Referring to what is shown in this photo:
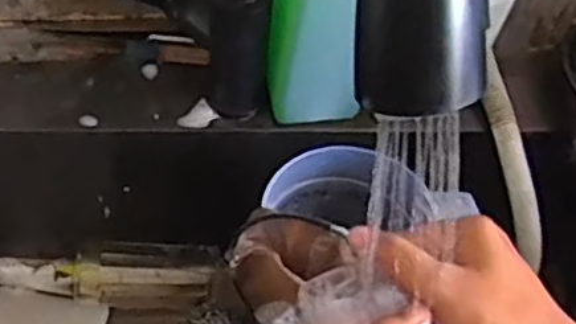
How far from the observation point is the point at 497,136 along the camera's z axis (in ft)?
2.10

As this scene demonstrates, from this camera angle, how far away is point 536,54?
0.67 m

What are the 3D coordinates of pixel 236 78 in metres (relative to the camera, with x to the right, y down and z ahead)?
(-0.044, -0.066, 0.612)

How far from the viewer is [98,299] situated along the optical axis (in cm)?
71.8

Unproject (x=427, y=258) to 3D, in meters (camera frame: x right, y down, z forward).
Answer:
(0.068, 0.050, 0.400)

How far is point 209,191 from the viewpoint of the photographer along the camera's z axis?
91.6 centimetres

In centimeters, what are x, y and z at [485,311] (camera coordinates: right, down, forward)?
(9.4, 7.5, 39.0)

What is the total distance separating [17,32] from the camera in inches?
25.92

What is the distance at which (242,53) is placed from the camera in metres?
0.60

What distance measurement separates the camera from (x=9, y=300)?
2.327ft

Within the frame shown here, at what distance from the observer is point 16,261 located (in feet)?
2.46

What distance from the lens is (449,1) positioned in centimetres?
31.5
